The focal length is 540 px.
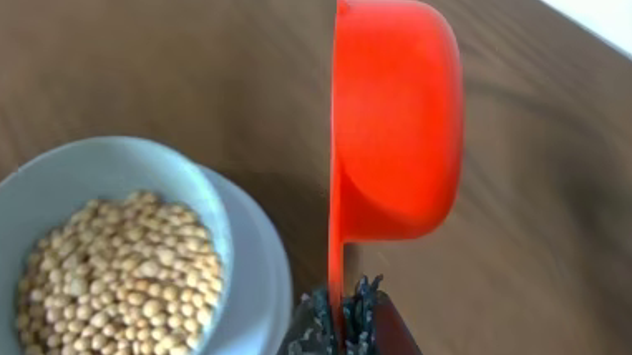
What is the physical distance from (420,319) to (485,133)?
119 millimetres

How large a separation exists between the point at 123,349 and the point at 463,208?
0.189 meters

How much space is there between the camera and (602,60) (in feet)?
1.107

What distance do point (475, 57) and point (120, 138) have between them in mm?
226

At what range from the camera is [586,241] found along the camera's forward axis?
0.292m

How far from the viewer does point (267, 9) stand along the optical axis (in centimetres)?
37.6

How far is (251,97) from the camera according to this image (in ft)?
1.141

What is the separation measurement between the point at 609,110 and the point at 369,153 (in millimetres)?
287

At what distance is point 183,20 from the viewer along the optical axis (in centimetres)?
37.8

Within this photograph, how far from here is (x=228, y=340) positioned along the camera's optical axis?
249 millimetres

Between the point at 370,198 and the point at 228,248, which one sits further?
the point at 228,248

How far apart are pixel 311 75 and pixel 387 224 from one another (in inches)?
10.37

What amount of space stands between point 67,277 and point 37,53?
198mm

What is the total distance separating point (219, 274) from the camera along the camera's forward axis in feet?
0.811

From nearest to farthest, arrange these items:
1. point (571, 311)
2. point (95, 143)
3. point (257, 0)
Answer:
point (95, 143), point (571, 311), point (257, 0)

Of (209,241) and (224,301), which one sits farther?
(209,241)

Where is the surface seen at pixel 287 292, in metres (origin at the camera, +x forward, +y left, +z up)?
(0.274, 0.014, -0.057)

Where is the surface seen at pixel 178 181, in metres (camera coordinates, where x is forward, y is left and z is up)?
(0.249, 0.063, -0.002)

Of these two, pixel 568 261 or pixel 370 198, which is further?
pixel 568 261

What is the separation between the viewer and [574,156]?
0.313 meters

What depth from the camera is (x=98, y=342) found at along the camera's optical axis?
241 mm

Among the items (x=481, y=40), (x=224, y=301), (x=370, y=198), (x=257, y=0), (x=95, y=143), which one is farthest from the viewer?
(x=257, y=0)

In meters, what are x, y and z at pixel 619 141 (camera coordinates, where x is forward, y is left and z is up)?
(0.314, -0.181, 0.021)
